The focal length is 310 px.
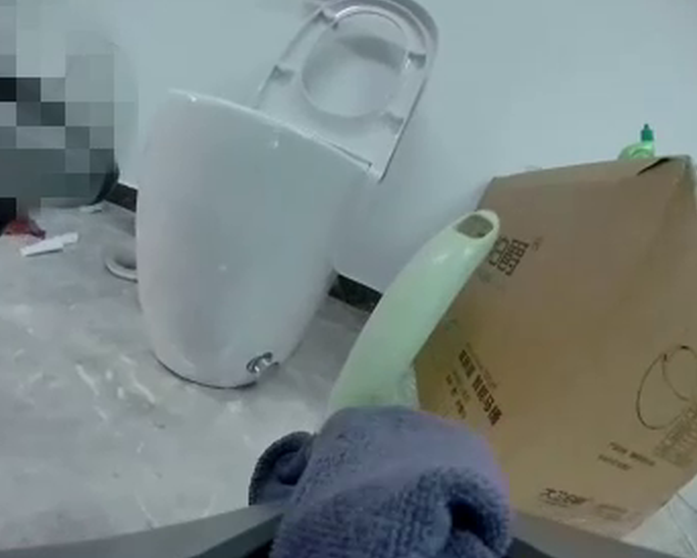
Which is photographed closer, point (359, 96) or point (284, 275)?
point (284, 275)

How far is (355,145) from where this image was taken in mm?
753

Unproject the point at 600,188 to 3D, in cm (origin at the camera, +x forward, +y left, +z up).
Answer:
(39.0, -37.7, 15.8)

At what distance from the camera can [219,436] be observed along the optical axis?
0.408 meters

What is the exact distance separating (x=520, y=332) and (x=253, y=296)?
1.366ft

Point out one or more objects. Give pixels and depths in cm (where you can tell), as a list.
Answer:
- cloth (380, 534): 5.0 cm
- handle (400, 320)

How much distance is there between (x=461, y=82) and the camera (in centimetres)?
93.7

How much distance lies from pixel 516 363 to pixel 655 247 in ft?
0.836

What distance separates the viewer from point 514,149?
37.96 inches

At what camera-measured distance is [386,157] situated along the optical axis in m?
0.750

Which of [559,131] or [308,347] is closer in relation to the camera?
[308,347]

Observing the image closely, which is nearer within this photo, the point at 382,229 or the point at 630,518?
the point at 630,518

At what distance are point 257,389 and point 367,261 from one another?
68.5cm

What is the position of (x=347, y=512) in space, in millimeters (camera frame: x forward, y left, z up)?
(55, 1, -51)

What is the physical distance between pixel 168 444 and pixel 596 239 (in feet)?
2.191

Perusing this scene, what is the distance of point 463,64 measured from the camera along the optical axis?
0.921 meters

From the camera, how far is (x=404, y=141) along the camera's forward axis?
1010 mm

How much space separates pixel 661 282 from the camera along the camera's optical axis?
274 mm
